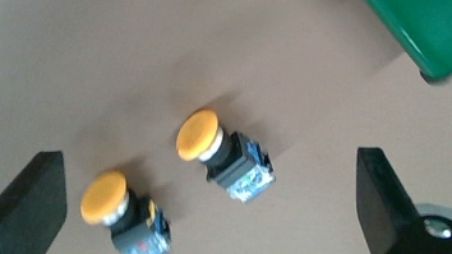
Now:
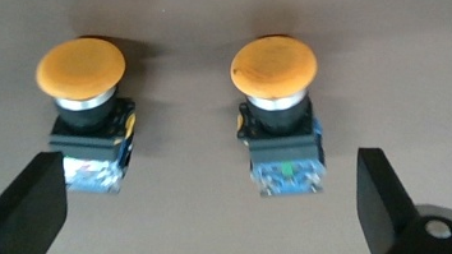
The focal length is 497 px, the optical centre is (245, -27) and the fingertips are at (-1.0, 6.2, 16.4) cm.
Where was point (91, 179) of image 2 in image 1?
[149, 251]
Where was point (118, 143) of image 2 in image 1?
[150, 222]
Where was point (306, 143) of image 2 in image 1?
[243, 161]
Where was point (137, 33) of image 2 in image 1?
[123, 157]
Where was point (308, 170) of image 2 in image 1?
[258, 173]
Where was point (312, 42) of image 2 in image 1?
[214, 105]
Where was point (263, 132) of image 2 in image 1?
[218, 169]
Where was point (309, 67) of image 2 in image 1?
[213, 121]
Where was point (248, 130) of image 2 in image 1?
[211, 173]
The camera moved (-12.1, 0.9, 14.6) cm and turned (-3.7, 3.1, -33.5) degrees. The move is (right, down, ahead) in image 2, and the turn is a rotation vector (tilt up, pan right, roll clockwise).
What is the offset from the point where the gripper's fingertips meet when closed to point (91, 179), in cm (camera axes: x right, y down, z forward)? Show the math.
Same point in image 1: (149, 251)
Lens distortion: small
Without the rotation = (149, 251) rotated by (3.7, -3.1, 33.5) degrees = (-3, 112)
Disparity in x = -3 - 91 = -94 px
Pixels from centre = -3 - 245 = -248 px
Depth = (focal length * move right - pixels from centre * move ahead) / disparity = (497 * (-12.1) - (-248) * 14.6) / (-94) = (-6013.7 - (-3620.8)) / (-94) = -2392.9 / (-94) = 25.5 cm
Right of the camera = (x - centre x) * depth / focal length = (91 - 245) * 25.5 / 497 = -7.9 cm
Down from the camera = (y - centre y) * depth / focal length = (179 - (-27)) * 25.5 / 497 = 10.6 cm
From the fingertips = (right, down, depth) - fingertips = (-7.9, 10.6, 25.5) - (-1.0, 6.2, 16.4) = (-6.9, 4.4, 9.1) cm
If I closed now, would that point be between the fingertips? no
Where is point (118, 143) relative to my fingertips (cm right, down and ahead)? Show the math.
Same point in image 1: (150, 222)
Lens distortion: small
Without the rotation = (150, 222) rotated by (3.7, -3.1, 33.5) degrees = (13, 89)
Disparity in x = 13 - 118 = -105 px
Pixels from centre = 13 - 245 = -232 px
Depth = (focal length * move right - pixels from centre * move ahead) / disparity = (497 * (-12.1) - (-232) * 14.6) / (-105) = (-6013.7 - (-3387.2)) / (-105) = -2626.5 / (-105) = 25.0 cm
Right of the camera = (x - centre x) * depth / focal length = (118 - 245) * 25.0 / 497 = -6.4 cm
Down from the camera = (y - centre y) * depth / focal length = (143 - (-27)) * 25.0 / 497 = 8.6 cm
From the fingertips = (right, down, depth) - fingertips = (-6.4, 8.6, 25.0) - (-1.0, 6.2, 16.4) = (-5.4, 2.4, 8.6) cm
If I closed now, would that point be between the fingertips? no
